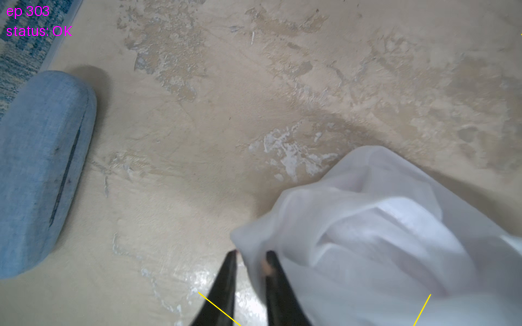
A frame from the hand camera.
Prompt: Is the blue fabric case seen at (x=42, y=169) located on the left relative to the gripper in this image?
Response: yes

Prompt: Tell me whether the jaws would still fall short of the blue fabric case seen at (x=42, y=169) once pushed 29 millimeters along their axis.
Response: yes

